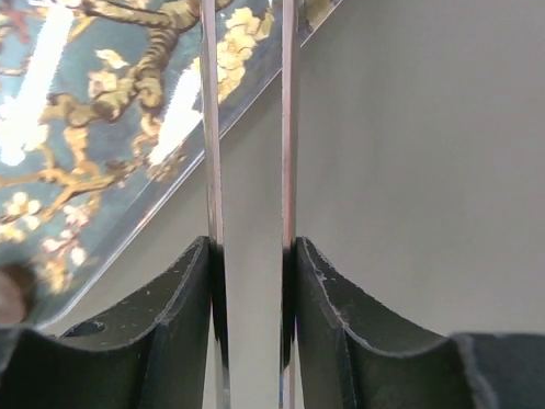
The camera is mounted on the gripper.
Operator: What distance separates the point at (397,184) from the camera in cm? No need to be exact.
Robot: 21
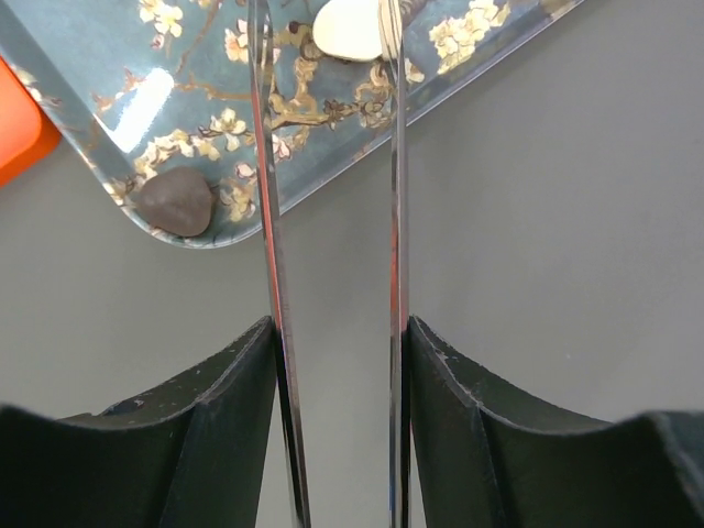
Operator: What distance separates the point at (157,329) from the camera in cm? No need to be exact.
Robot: 22
